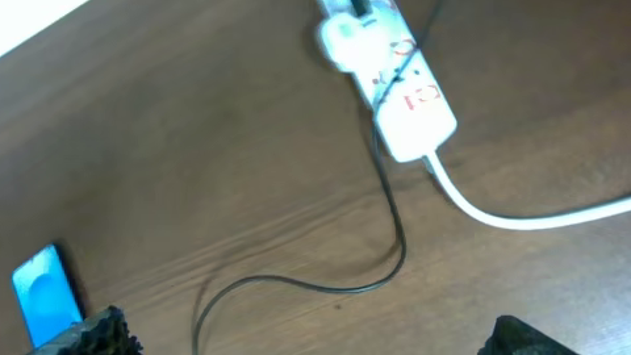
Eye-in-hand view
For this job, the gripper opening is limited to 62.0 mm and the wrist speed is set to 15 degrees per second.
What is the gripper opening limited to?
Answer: 62.0 mm
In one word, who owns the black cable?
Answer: Unknown; the photo can't tell.
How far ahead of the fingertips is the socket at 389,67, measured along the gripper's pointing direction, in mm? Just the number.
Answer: 350
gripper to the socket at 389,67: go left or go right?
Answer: right
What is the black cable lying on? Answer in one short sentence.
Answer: The black cable is lying on a brown wooden surface.
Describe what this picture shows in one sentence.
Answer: A white power strip with a white cord and a black cable lie on a brown wooden surface, with a flat blue object at the lower left and dark gripper tips at the bottom edge.
